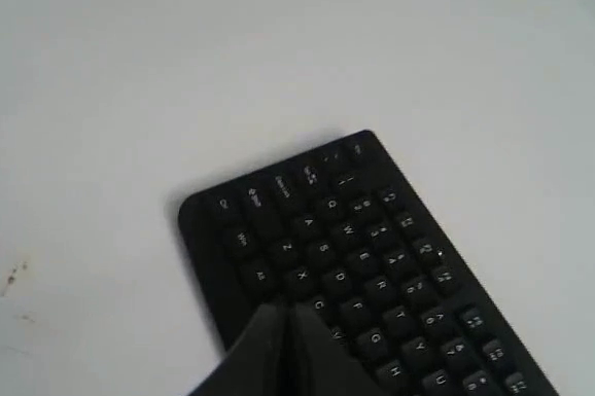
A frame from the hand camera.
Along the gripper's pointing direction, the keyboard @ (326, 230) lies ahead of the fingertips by 176 mm.
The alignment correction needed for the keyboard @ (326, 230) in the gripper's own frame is 28 mm to the right and 32 mm down.
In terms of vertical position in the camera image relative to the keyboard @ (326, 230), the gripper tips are further down.
